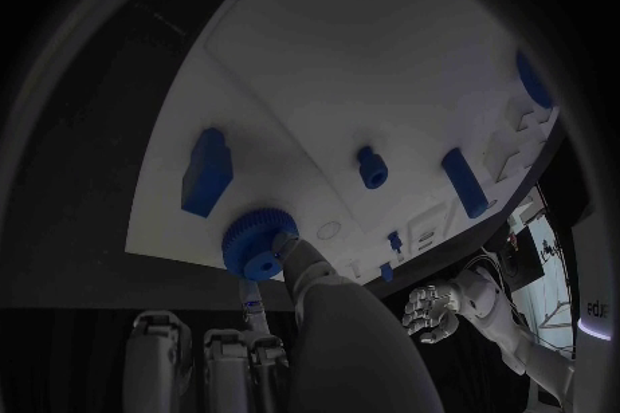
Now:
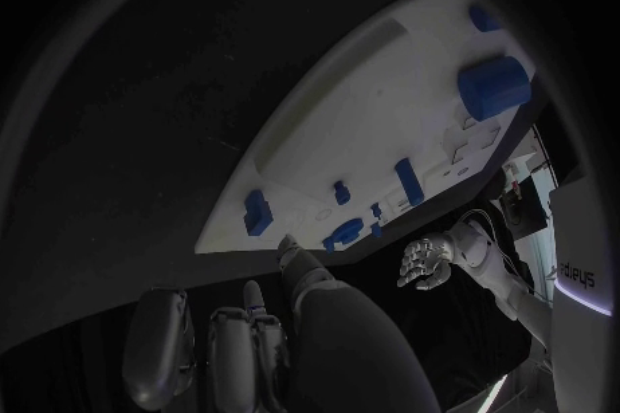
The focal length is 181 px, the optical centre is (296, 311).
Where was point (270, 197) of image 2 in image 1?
[249, 167]
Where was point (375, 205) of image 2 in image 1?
[393, 235]
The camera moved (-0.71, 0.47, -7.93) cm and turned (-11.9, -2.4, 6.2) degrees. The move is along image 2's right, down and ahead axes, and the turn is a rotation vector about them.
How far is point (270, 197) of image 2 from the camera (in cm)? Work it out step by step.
In image 1: (249, 167)
Lens distortion: too large to triangulate
Estimated depth ~ 15.4 cm
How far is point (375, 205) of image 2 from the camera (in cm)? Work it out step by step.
In image 1: (393, 235)
Lens distortion: too large to triangulate
Estimated depth ~ 26.1 cm
